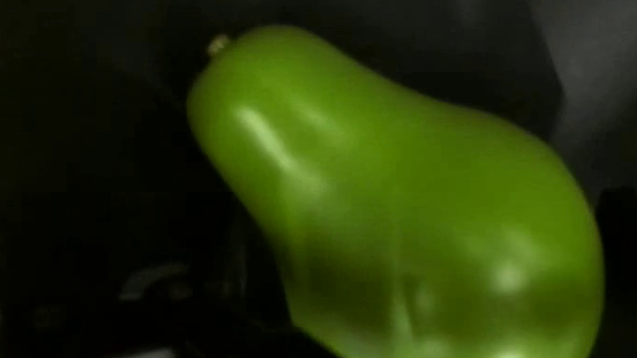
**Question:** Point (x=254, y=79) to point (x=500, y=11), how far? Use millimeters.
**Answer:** 59 mm

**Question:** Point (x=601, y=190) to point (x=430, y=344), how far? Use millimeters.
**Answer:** 59 mm

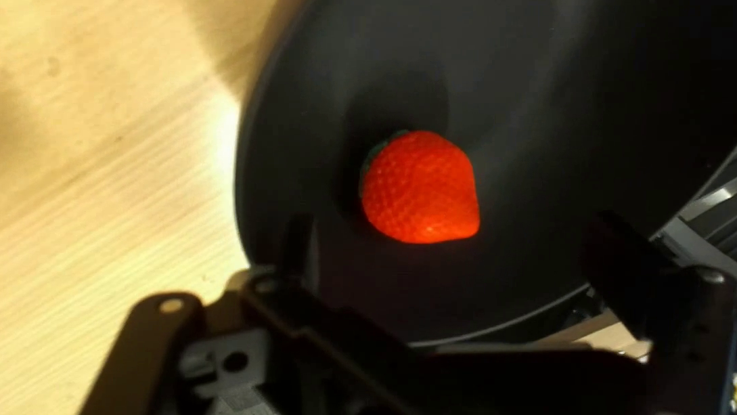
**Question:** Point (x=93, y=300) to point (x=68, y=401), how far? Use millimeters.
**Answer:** 76 mm

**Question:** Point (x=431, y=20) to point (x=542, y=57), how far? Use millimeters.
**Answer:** 52 mm

